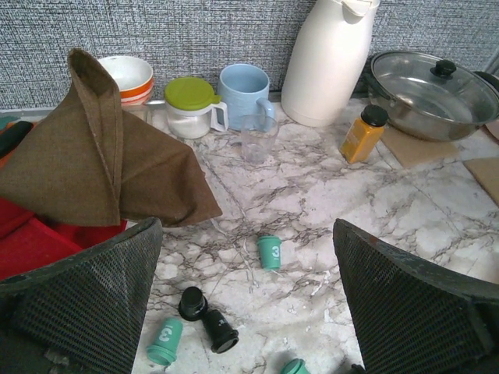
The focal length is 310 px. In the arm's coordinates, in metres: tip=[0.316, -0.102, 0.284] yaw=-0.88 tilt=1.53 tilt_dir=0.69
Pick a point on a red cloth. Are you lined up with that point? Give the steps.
Red cloth: pixel (32, 245)
Spot straight below the gripper: (214, 334)
Error right in the image ~ -0.225 m
Error up in the image ~ 0.087 m
Image right, in the arm's axes = (cos(yaw), sin(yaw)) = (cos(-0.88), sin(-0.88)) = (0.637, -0.771)
Image up, in the arm's axes = (-sin(yaw), cos(yaw)) = (0.771, 0.637)
Move = error right * image right + error up * image up = -0.225 * (0.637, -0.771) + 0.087 * (0.771, 0.637) = (-0.076, 0.229) m
Target = tip + move = (0.316, -0.102) + (-0.076, 0.229) = (0.240, 0.127) m
Length of the move = sqrt((-0.076)**2 + 0.229**2) = 0.241 m
Lined up (within 0.02 m)? 0.241 >= 0.02, so no
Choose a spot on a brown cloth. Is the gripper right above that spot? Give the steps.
Brown cloth: pixel (94, 167)
Spot straight below the gripper: (214, 334)
Error right in the image ~ -0.180 m
Error up in the image ~ 0.197 m
Image right, in the arm's axes = (cos(yaw), sin(yaw)) = (cos(-0.88), sin(-0.88)) = (0.637, -0.771)
Image up, in the arm's axes = (-sin(yaw), cos(yaw)) = (0.771, 0.637)
Move = error right * image right + error up * image up = -0.180 * (0.637, -0.771) + 0.197 * (0.771, 0.637) = (0.037, 0.264) m
Target = tip + move = (0.316, -0.102) + (0.037, 0.264) = (0.353, 0.162) m
Length of the move = sqrt(0.037**2 + 0.264**2) = 0.267 m
Lined up (within 0.02 m)? 0.267 >= 0.02, so no
